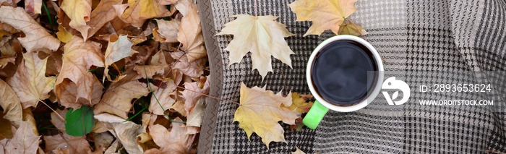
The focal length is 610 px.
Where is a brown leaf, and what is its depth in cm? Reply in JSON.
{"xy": [79, 71], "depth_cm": 79.6}
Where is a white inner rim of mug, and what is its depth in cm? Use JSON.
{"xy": [370, 95], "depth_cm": 72.6}
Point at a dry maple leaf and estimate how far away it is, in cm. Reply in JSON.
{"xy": [258, 41], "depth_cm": 76.9}
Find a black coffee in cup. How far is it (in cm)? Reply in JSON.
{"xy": [343, 72], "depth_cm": 73.7}
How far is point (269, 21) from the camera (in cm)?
77.4
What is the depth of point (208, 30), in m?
0.793
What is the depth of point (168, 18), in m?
0.849
